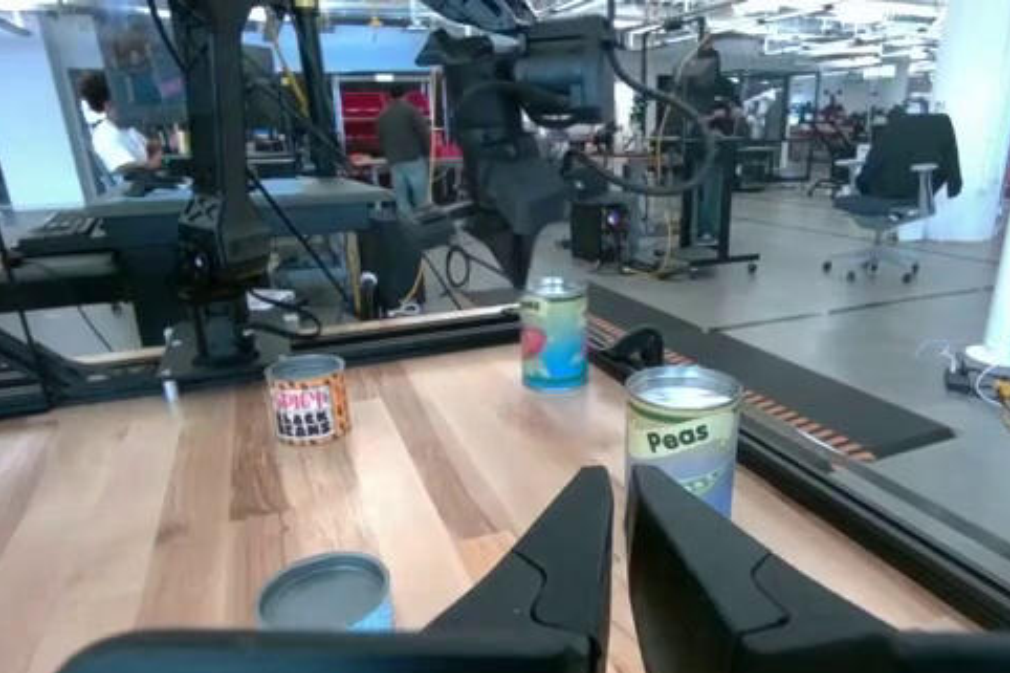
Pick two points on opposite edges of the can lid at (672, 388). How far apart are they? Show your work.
Physical size: about 6.7 cm
Endpoints: (627, 388), (740, 388)
Apparent size = 740 - 627 = 113 px
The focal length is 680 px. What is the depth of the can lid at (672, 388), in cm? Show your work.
Distance = focal length * physical size / apparent size = 680 * 6.7 / 113 = 40.3 cm
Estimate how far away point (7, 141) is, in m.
4.124
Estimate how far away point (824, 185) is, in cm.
528.5
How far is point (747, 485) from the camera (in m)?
0.493
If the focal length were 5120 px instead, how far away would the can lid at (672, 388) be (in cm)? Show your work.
Distance = focal length * physical size / apparent size = 5120 * 6.7 / 113 = 303.6 cm
